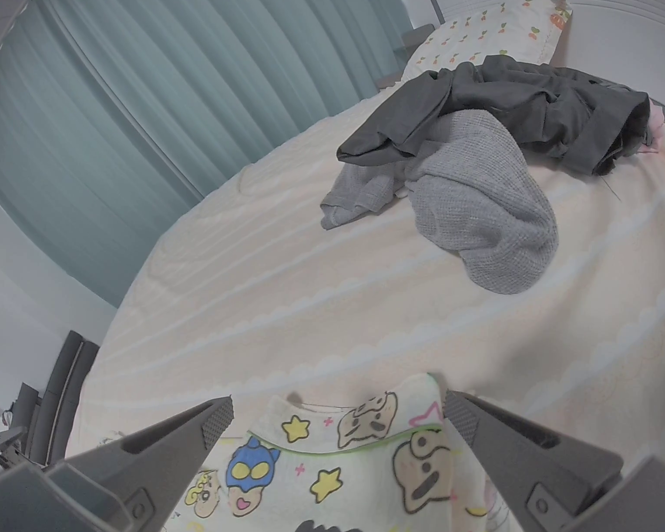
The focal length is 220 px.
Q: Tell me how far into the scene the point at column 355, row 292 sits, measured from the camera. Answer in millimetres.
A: 222 millimetres
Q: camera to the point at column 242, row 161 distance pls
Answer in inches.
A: 51.3 inches
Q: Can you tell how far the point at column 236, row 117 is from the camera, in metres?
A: 1.136 metres
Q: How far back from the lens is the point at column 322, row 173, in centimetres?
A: 46.7 centimetres
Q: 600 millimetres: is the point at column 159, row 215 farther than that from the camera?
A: yes
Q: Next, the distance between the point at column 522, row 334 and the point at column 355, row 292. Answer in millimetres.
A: 149 millimetres
